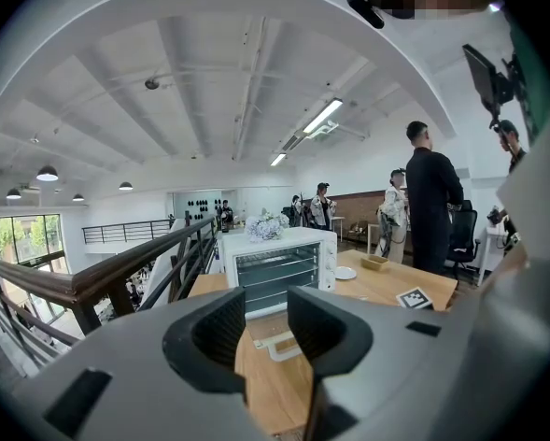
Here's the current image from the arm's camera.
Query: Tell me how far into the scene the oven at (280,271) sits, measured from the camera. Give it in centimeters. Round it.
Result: ~46cm
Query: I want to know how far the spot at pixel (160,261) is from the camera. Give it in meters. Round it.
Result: ~3.02m
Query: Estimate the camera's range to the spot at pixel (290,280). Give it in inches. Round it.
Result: ~19in
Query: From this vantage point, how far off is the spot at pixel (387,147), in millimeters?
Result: ~2503mm
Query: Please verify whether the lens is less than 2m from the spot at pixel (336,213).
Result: no
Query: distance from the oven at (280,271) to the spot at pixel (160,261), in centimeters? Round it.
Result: ~411cm
